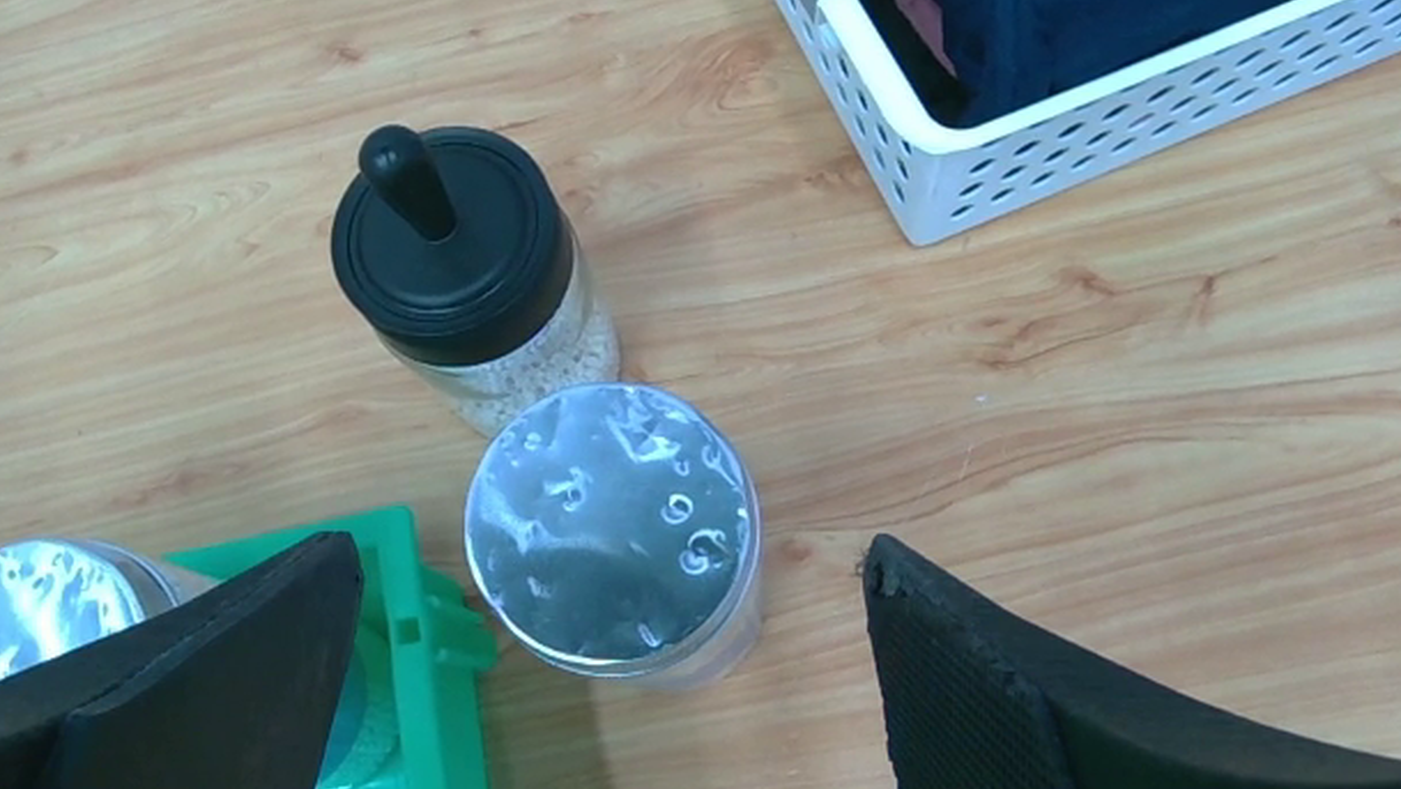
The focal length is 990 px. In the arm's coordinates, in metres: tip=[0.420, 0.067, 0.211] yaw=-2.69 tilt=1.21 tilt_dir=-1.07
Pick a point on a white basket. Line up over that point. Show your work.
White basket: pixel (955, 178)
Spot straight below the gripper: (639, 605)
Offset right in the picture ≈ 0.086 m
Offset up in the picture ≈ 0.143 m
Picture right, in the arm's axes = (cos(yaw), sin(yaw)) = (cos(-2.69), sin(-2.69)) = (-0.900, -0.436)
Picture up, in the arm's axes = (-sin(yaw), cos(yaw)) = (0.436, -0.900)
Move = offset right × picture right + offset up × picture up = 0.086 × (-0.900, -0.436) + 0.143 × (0.436, -0.900) = (-0.015, -0.166) m
New position = tip + move = (0.420, 0.067) + (-0.015, -0.166) = (0.405, -0.099) m
Length of the move = √((-0.015)² + (-0.166)²) = 0.167 m
Lined up already (within 0.02 m)? 0.167 ≥ 0.02, so no
